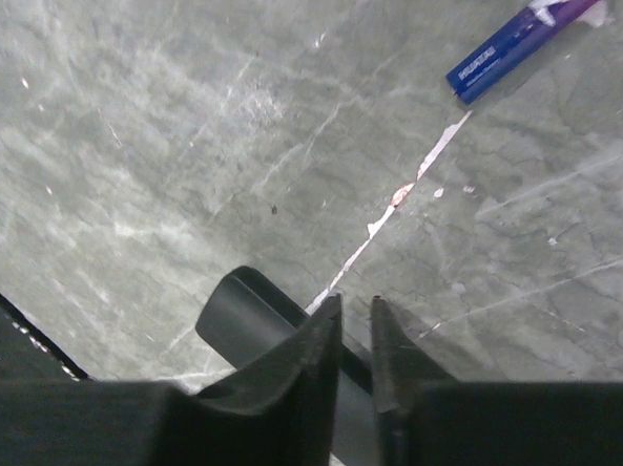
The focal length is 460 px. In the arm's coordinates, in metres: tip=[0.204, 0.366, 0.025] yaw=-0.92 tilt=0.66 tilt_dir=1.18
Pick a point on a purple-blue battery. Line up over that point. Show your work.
Purple-blue battery: pixel (539, 21)
Going straight down, the gripper lands at: (369, 292)
Gap right in the picture ≈ 0.048 m
Gap up in the picture ≈ 0.083 m
Picture right, in the arm's axes = (cos(yaw), sin(yaw)) = (cos(-0.92), sin(-0.92)) = (0.606, -0.796)
Picture up, in the arm's axes = (-sin(yaw), cos(yaw)) = (0.796, 0.606)
Move = gap right · picture right + gap up · picture up = 0.048 · (0.606, -0.796) + 0.083 · (0.796, 0.606) = (0.095, 0.012) m
New position = tip + move = (0.204, 0.366) + (0.095, 0.012) = (0.299, 0.378) m
Length of the move = √(0.095² + 0.012²) = 0.096 m
Lined up before moving (within 0.02 m)? 0.096 ≥ 0.02, so no
